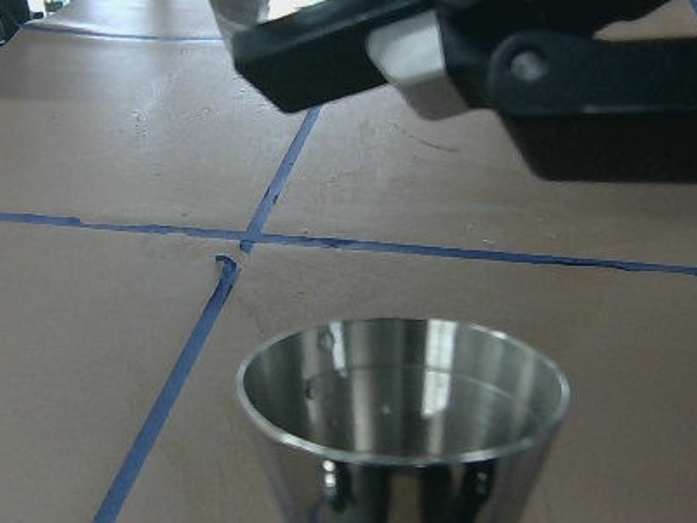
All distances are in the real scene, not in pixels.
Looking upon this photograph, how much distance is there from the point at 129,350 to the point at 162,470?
0.318 feet

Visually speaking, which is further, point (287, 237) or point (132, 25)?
point (132, 25)

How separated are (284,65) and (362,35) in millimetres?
16

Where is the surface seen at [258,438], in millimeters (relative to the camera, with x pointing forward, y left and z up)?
(182, 20, -39)

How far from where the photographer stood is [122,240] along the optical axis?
0.569 metres

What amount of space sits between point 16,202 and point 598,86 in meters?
0.579

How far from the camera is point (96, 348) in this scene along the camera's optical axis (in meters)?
0.473

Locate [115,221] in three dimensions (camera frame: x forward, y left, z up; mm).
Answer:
(590, 171, 29)

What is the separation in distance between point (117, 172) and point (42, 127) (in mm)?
131

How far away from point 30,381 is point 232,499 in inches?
5.81

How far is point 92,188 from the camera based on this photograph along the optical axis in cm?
63.3

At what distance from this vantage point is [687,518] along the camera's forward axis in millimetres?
367

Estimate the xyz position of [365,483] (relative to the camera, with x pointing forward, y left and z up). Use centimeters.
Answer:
(17.0, -0.4, -4.6)

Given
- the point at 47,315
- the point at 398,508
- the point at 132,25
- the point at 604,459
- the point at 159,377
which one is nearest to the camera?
the point at 398,508

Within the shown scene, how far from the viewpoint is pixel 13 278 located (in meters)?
0.534

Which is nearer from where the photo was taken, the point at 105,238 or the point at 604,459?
the point at 604,459

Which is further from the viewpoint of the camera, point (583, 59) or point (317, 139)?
point (317, 139)

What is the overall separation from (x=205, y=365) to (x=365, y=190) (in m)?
0.219

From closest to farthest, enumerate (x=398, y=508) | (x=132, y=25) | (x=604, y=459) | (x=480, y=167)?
(x=398, y=508) < (x=604, y=459) < (x=480, y=167) < (x=132, y=25)

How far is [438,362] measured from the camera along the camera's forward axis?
220 millimetres

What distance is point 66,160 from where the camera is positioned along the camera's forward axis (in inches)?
26.56

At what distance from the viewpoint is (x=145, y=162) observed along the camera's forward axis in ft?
2.192

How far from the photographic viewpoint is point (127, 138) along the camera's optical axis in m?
0.707
